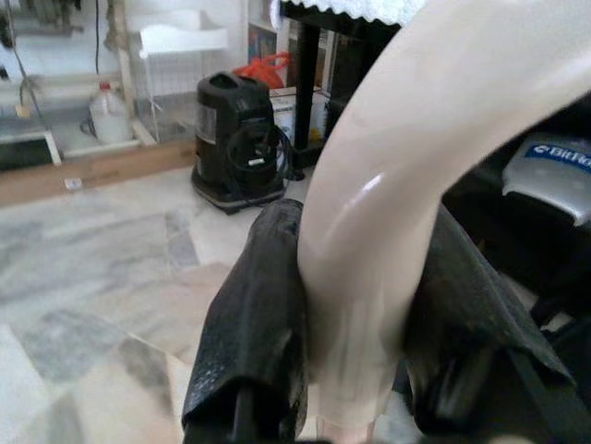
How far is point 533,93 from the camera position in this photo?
0.062 m

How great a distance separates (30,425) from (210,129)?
2.845 feet

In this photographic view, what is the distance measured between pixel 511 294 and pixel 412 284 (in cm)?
1.6

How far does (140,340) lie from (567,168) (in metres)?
0.971

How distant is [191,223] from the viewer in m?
1.224

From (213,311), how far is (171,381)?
0.860m

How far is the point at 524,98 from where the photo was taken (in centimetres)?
6.2

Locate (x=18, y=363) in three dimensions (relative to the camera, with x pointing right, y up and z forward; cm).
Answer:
(-60.9, -33.0, 80.4)

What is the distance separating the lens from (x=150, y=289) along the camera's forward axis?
3.233 feet

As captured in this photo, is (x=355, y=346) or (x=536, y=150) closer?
(x=355, y=346)

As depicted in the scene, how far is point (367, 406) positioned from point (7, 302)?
1128 mm

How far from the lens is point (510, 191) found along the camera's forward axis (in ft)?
2.227

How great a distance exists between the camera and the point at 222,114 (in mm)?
1134

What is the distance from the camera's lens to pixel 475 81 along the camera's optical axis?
2.51 inches

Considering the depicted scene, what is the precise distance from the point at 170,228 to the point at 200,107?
400 mm

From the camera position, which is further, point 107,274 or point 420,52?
point 107,274

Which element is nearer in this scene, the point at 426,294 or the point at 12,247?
the point at 426,294

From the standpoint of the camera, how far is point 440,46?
6.7 cm

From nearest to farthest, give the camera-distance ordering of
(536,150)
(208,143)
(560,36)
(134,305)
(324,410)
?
1. (560,36)
2. (324,410)
3. (536,150)
4. (134,305)
5. (208,143)

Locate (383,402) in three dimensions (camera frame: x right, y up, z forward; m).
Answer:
(0.021, -0.046, 0.089)

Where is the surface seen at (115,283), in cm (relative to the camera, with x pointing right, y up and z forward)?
(-48.9, -18.9, 99.1)

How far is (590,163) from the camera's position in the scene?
686 mm

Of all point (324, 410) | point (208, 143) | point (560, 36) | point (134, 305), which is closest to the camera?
point (560, 36)
